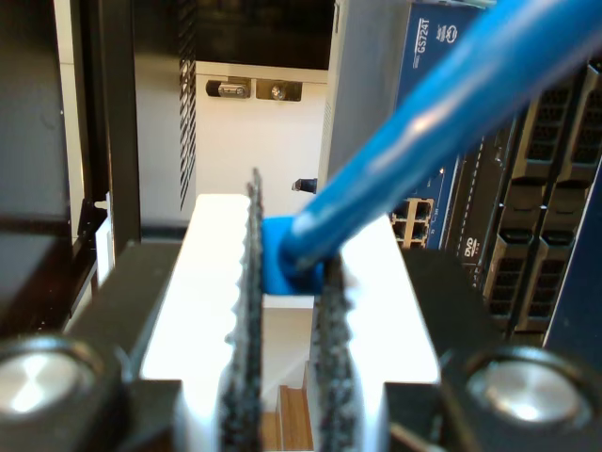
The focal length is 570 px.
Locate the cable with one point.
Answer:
(423, 131)

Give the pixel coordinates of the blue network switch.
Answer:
[435,56]

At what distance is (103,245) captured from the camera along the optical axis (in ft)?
1.172
